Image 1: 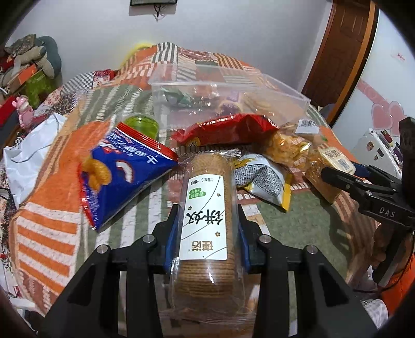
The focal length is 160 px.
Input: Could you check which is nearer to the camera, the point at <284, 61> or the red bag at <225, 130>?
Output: the red bag at <225, 130>
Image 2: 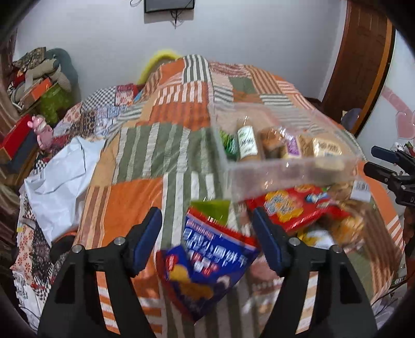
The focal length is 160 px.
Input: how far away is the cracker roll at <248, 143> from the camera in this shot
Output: 230 millimetres
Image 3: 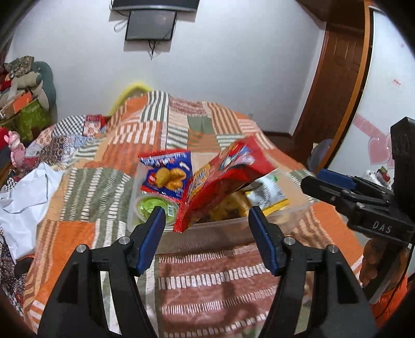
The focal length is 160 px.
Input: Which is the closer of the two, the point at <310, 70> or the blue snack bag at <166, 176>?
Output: the blue snack bag at <166, 176>
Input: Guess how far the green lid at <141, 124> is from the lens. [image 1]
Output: 180 millimetres
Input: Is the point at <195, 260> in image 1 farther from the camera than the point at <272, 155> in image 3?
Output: nope
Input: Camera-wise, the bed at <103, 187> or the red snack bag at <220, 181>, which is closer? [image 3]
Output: the red snack bag
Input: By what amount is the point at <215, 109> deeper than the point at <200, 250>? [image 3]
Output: 512 millimetres
